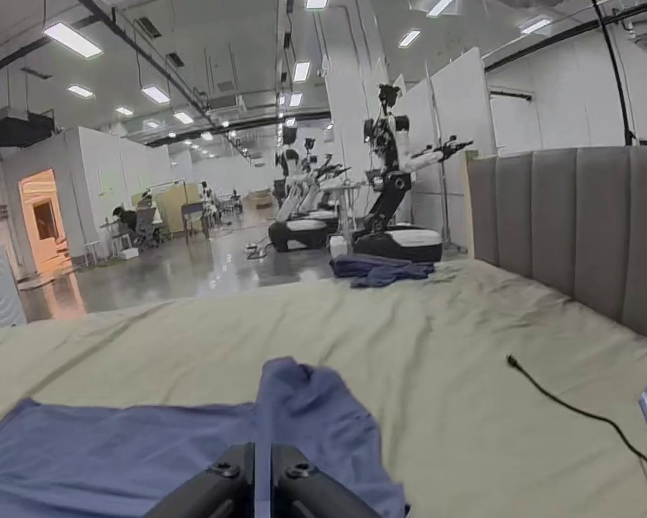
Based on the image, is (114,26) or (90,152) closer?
(114,26)

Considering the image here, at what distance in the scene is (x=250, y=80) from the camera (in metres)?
7.879

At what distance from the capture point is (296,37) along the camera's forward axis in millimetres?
6855

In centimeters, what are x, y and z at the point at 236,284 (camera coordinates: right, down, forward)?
(-82.2, 23.3, 315.8)

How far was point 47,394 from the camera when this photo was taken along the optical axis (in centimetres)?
45.8

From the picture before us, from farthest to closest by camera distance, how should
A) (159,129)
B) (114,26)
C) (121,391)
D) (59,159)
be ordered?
(159,129)
(59,159)
(114,26)
(121,391)

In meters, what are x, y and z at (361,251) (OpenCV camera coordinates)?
(0.302, -0.059, 2.688)

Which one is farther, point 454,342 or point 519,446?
point 454,342

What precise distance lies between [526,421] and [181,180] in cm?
791.4

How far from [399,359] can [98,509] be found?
18.76 inches

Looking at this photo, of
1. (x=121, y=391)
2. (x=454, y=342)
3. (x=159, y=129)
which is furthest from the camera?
(x=159, y=129)

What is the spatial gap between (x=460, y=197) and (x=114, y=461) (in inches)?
136.60

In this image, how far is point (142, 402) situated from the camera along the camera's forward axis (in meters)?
0.447

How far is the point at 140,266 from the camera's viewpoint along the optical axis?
489.2 cm

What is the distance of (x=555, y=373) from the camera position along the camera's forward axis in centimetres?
43.2

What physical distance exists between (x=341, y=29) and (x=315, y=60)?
1214 mm

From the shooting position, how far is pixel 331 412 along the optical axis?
40.9cm

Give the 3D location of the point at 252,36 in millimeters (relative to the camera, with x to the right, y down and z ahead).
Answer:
(-1453, -5482, 7195)

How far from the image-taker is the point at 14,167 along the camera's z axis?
5.554 meters

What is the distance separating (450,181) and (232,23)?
6399 mm

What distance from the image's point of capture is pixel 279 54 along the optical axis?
24.774 ft

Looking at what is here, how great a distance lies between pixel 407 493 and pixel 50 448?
46.6 centimetres

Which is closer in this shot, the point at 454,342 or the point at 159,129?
the point at 454,342
